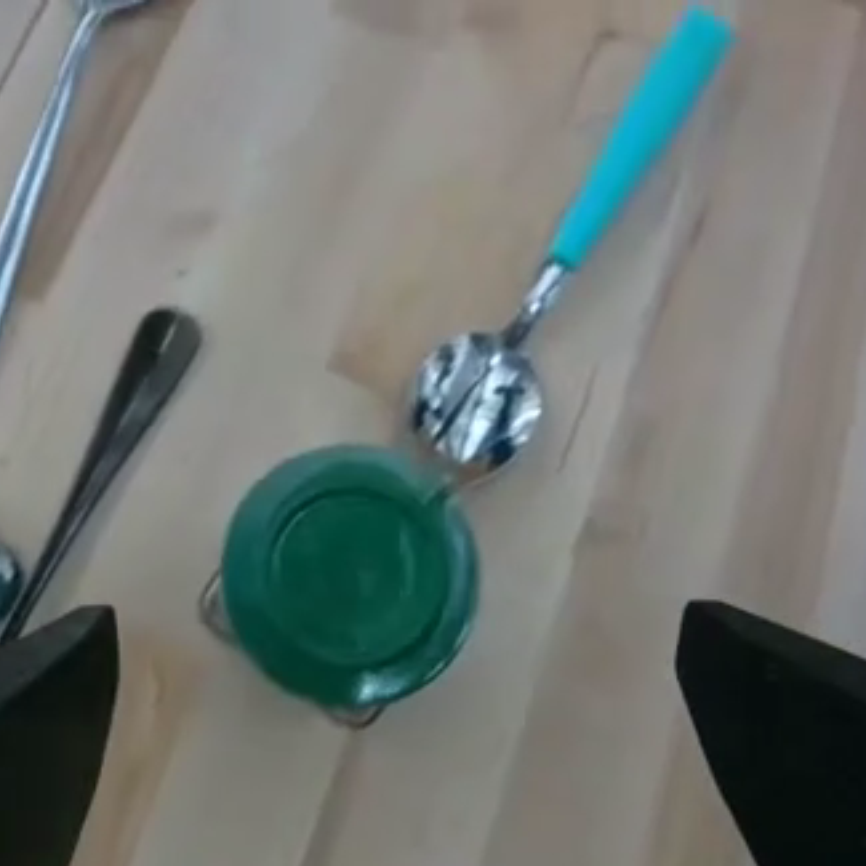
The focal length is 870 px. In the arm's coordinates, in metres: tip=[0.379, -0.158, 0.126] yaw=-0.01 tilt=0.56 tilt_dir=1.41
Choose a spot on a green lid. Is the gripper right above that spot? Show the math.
Green lid: pixel (347, 568)
Where the gripper would land: (367, 644)
Offset right in the picture ~ -0.003 m
Offset up in the picture ~ 0.012 m
Picture right, in the arm's axes = (cos(yaw), sin(yaw)) = (cos(-0.01), sin(-0.01)) = (1.000, -0.010)
Picture up, in the arm's axes = (-sin(yaw), cos(yaw)) = (0.010, 1.000)
Move = offset right * picture right + offset up * picture up = -0.003 * (1.000, -0.010) + 0.012 * (0.010, 1.000) = (-0.003, 0.012) m
New position = tip + move = (0.379, -0.158) + (-0.003, 0.012) = (0.376, -0.146) m
Length of the move = sqrt((-0.003)**2 + 0.012**2) = 0.012 m
Lined up (within 0.02 m)? 0.012 < 0.02, so yes
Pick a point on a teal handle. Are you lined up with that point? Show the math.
Teal handle: pixel (683, 65)
Where the gripper would land: (367, 644)
Offset right in the picture ~ 0.122 m
Offset up in the picture ~ 0.190 m
Picture right, in the arm's axes = (cos(yaw), sin(yaw)) = (cos(-0.01), sin(-0.01)) = (1.000, -0.010)
Picture up, in the arm's axes = (-sin(yaw), cos(yaw)) = (0.010, 1.000)
Move = offset right * picture right + offset up * picture up = 0.122 * (1.000, -0.010) + 0.190 * (0.010, 1.000) = (0.124, 0.189) m
New position = tip + move = (0.379, -0.158) + (0.124, 0.189) = (0.503, 0.031) m
Length of the move = sqrt(0.124**2 + 0.189**2) = 0.226 m
Lined up (within 0.02 m)? 0.226 >= 0.02, so no
